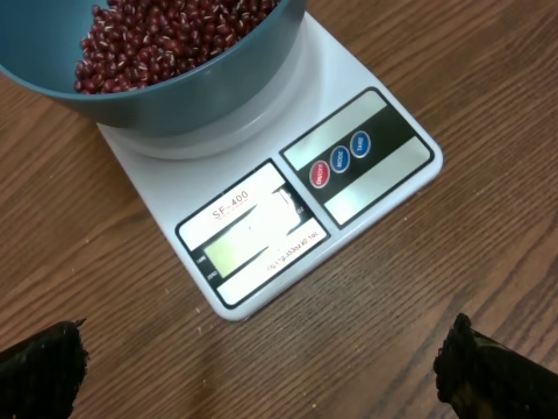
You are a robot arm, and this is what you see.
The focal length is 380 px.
**Question:** Calculate the tool-frame translation, excluding approach, that aligns the gripper with the blue bowl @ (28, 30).
(A) 0.13 m to the left, 0.07 m up
(B) 0.13 m to the left, 0.07 m down
(C) 0.13 m to the right, 0.07 m down
(D) 0.13 m to the right, 0.07 m up
**Answer:** A

**Question:** Advance the TCP 0.06 m along its approach direction: would it remain short of the blue bowl?
(A) Yes
(B) No
**Answer:** A

**Question:** how far ahead along the gripper direction is the scale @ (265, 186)
(A) 0.25 m
(B) 0.12 m
**Answer:** B

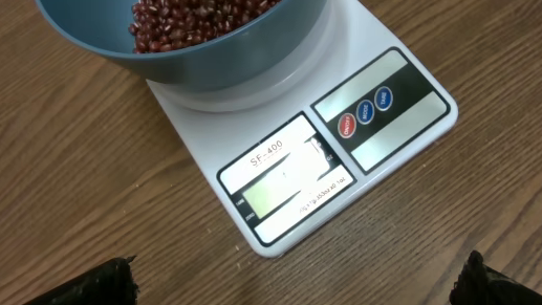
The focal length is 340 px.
**Question:** Advance the TCP 0.2 m along its approach direction: would it remain short of the white scale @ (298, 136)?
(A) No
(B) Yes
**Answer:** A

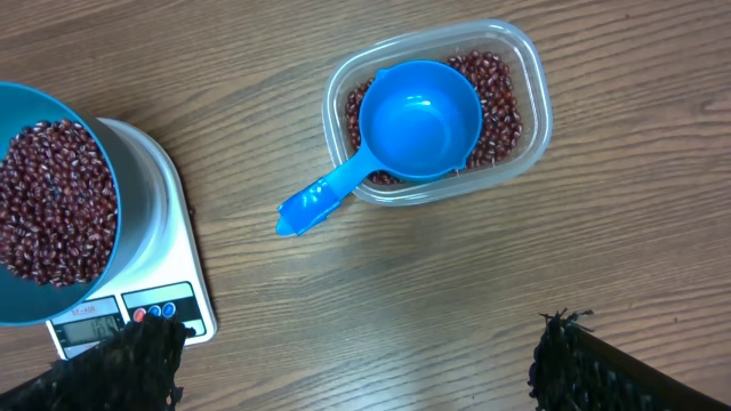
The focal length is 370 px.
**Question:** Advance the TCP 0.4 m along its approach direction: would it remain short of the scale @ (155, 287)?
(A) Yes
(B) No
**Answer:** B

